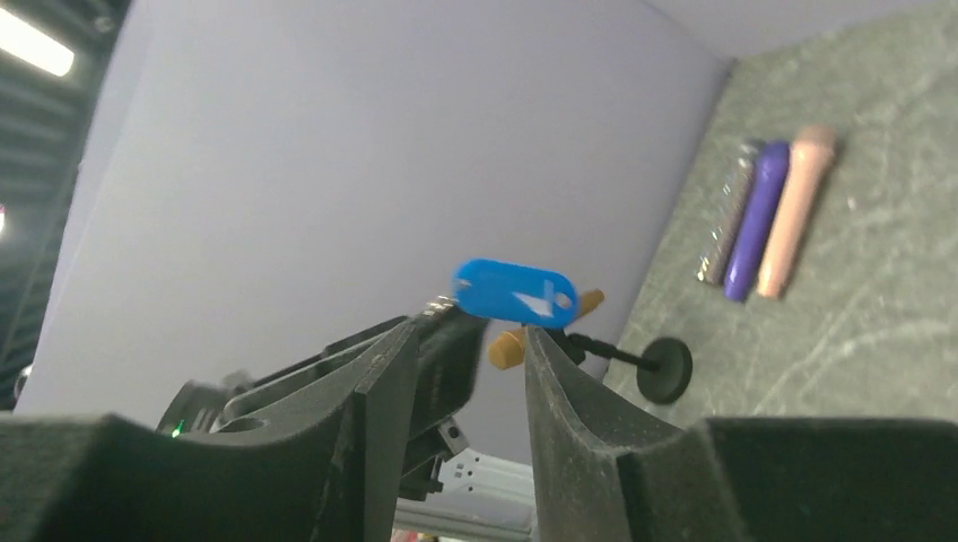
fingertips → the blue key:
1.2 in
